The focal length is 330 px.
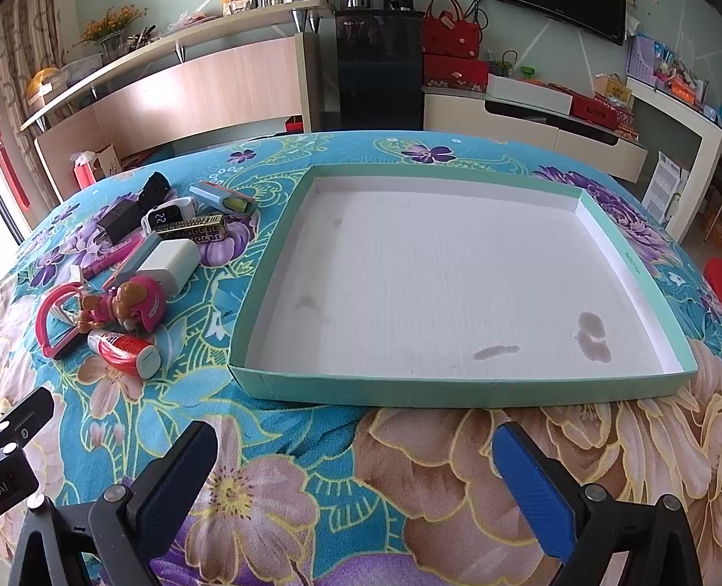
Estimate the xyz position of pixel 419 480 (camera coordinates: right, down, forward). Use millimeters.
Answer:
(27, 85, 128)

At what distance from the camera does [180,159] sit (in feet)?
1.467

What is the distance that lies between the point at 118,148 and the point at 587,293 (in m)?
2.004

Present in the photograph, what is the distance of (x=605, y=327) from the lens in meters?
0.185

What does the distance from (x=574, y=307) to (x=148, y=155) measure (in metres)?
1.843

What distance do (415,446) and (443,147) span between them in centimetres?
38.0

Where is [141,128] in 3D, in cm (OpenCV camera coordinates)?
(-111.2, -89.9, 123.2)

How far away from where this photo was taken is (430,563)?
10.0cm

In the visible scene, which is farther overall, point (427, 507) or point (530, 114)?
point (530, 114)

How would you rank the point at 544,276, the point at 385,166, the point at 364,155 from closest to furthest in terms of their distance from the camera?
1. the point at 544,276
2. the point at 385,166
3. the point at 364,155

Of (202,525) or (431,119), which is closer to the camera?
(202,525)

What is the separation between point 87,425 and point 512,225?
1.221 feet

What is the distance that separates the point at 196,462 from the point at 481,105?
1.470 meters

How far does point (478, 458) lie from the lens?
134 millimetres

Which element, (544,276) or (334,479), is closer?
(334,479)

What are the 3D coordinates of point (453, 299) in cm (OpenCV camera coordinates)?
(6.0, 0.4, 20.6)

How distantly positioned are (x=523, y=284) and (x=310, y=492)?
19.4 cm

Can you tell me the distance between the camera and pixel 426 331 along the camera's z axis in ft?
0.620

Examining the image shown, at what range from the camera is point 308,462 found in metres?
0.136

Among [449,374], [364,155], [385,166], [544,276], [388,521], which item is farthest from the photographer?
[364,155]

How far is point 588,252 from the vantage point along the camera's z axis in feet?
0.808

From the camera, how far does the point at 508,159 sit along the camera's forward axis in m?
0.377

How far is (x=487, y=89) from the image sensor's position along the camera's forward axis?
3.992 ft
